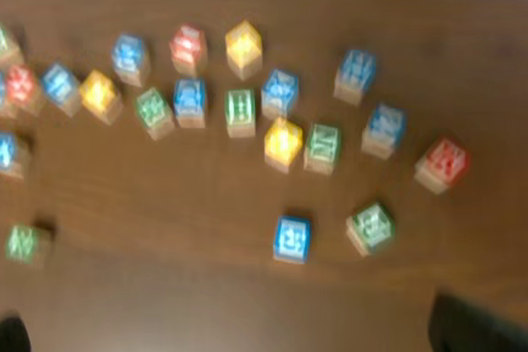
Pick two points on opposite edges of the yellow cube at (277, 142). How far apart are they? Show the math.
Actual span ≈ 3.5 cm
Opposite edges: (266, 136), (297, 153)
Span in the image = sqrt((297 - 266)^2 + (153 - 136)^2) = 35 px
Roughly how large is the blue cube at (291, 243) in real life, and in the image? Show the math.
Actual span ≈ 4.0 cm
Opposite edges: (288, 260), (296, 218)
Span in the image = sqrt((296 - 288)^2 + (260 - 218)^2) = 43 px
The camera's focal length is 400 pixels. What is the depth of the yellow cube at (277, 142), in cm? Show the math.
Depth = focal length * actual span / span in the image = 400 * 3.5 / 35 = 40.0 cm
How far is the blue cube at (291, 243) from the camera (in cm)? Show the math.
Depth = focal length * actual span / span in the image = 400 * 4.0 / 43 = 37.2 cm
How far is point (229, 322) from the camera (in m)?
0.391
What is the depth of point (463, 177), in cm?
39.3
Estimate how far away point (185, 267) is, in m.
0.409
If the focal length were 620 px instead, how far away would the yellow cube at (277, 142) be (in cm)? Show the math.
Depth = focal length * actual span / span in the image = 620 * 3.5 / 35 = 62.0 cm
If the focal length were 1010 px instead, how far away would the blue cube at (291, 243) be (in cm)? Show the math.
Depth = focal length * actual span / span in the image = 1010 * 4.0 / 43 = 94.0 cm
